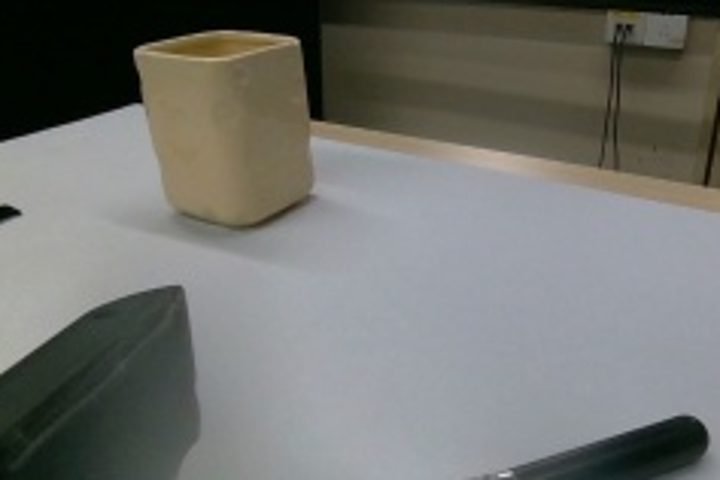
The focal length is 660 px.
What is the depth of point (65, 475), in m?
0.062
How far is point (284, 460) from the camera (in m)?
0.247
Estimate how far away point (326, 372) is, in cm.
29.3
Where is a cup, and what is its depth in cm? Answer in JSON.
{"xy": [226, 89], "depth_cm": 37.9}
